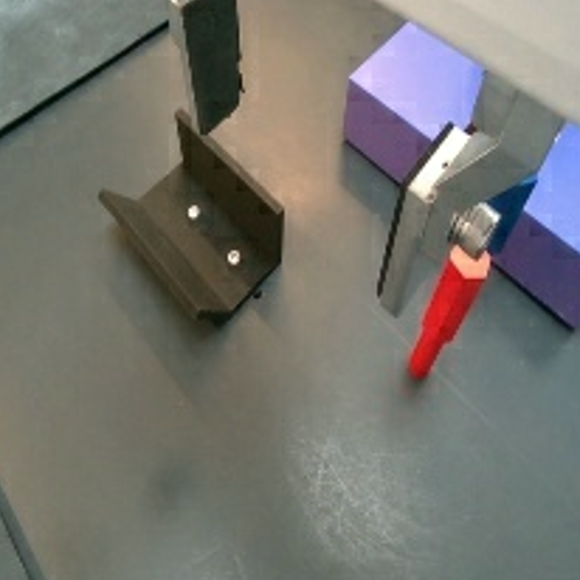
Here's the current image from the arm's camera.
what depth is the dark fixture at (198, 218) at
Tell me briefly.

Approximately 37.0 cm.

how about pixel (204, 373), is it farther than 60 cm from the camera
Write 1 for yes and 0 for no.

0

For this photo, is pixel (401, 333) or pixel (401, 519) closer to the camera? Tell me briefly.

Pixel (401, 519), I think.

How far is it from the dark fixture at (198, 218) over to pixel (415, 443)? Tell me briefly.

Roughly 21.5 cm.

